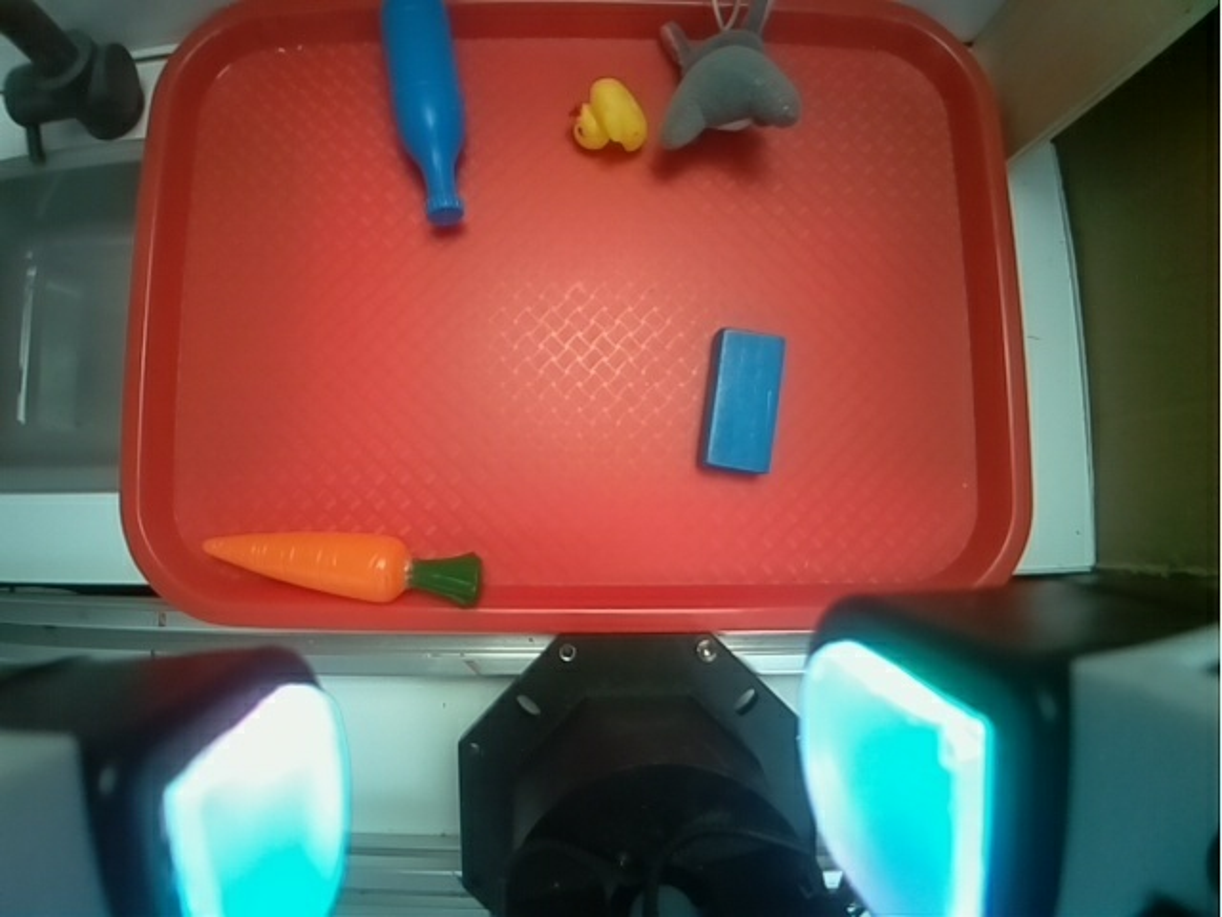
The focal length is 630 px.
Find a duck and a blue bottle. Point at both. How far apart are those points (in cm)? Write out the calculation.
Duck: pixel (611, 119), depth ≈ 27.6 cm
Blue bottle: pixel (424, 98), depth ≈ 27.1 cm
Offset in the image plane ≈ 8.3 cm
Depth offset = 27.6 − 27.1 = 0.5 cm
Distance = √(offset in the image plane² + depth offset²) = √(8.3² + 0.5²) = 8.3 cm
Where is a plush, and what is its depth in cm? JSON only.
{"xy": [730, 86], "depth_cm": 25.4}
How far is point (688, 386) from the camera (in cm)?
29.1
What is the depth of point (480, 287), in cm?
29.1
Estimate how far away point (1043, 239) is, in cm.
30.5
